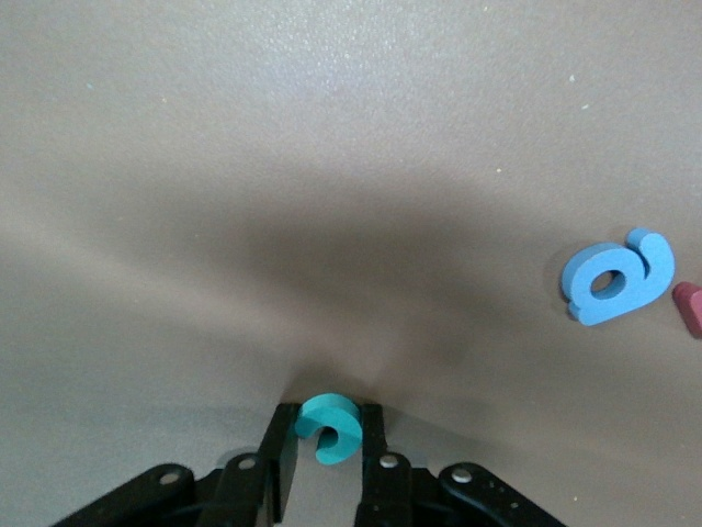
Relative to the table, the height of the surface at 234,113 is 0 centimeters.
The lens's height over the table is 13 centimeters.
